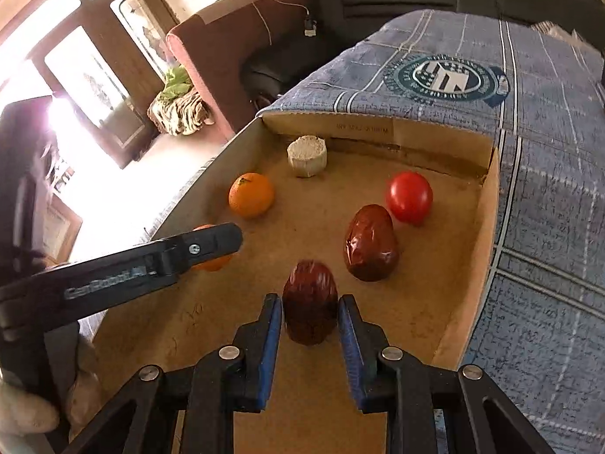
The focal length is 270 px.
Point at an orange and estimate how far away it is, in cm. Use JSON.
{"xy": [251, 195], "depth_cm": 19.0}
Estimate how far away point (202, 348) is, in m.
0.157
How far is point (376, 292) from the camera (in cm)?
14.4
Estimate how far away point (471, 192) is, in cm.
15.6
